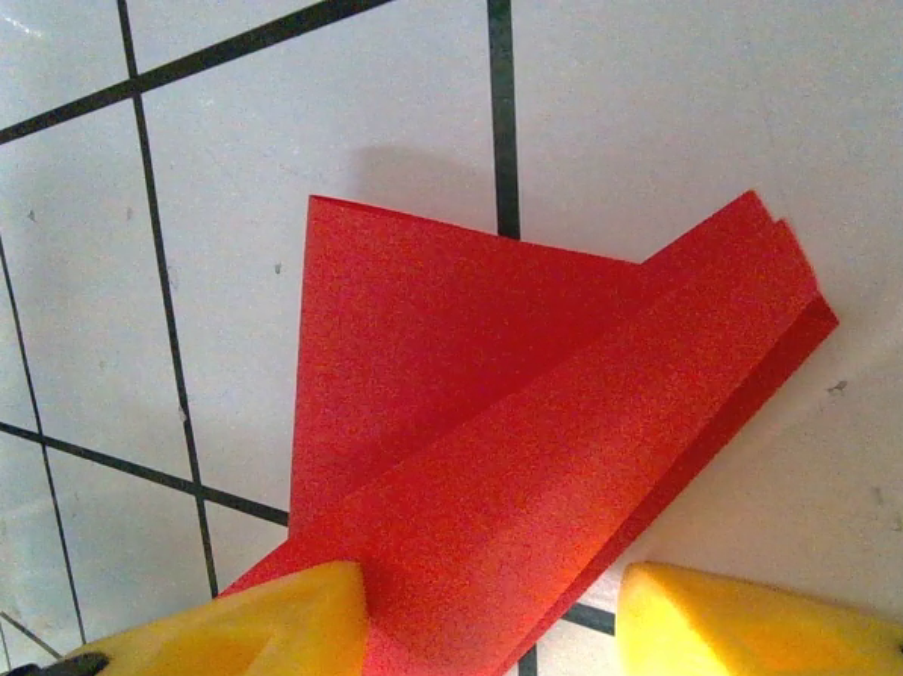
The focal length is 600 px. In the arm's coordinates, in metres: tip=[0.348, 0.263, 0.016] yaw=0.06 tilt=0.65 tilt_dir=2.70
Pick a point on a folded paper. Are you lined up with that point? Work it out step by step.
Folded paper: at (530, 439)
Where the gripper would land if lowered straight down: (496, 589)
Error right in the picture ≈ 0.008 m
Error up in the picture ≈ 0.026 m
Picture right, in the arm's axes = (cos(yaw), sin(yaw)) = (cos(0.06), sin(0.06)) = (0.998, 0.060)
Picture up, in the arm's axes = (-sin(yaw), cos(yaw)) = (-0.060, 0.998)
Move = error right · picture right + error up · picture up = 0.008 · (0.998, 0.060) + 0.026 · (-0.060, 0.998) = (0.006, 0.026) m
New position = tip + move = (0.348, 0.263) + (0.006, 0.026) = (0.354, 0.289) m
Distance to move = √(0.006² + 0.026²) = 0.027 m
Lined up (within 0.02 m)? 0.027 ≥ 0.02, so no
